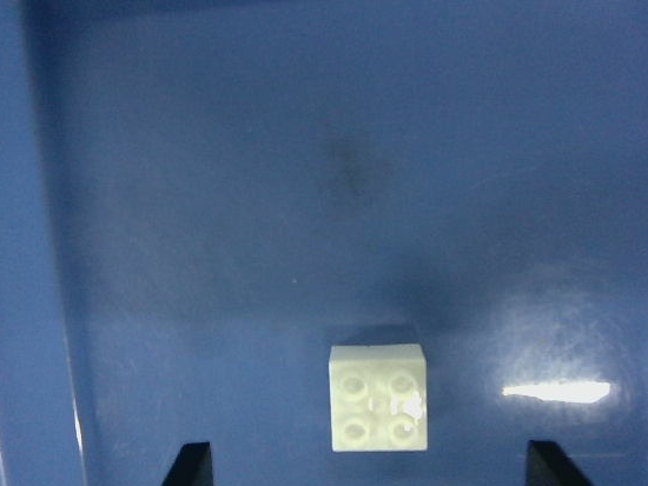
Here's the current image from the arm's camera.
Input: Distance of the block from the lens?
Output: 18.5 centimetres
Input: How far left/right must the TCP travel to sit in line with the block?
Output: right 0.4 centimetres
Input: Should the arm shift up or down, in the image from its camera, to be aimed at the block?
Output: up
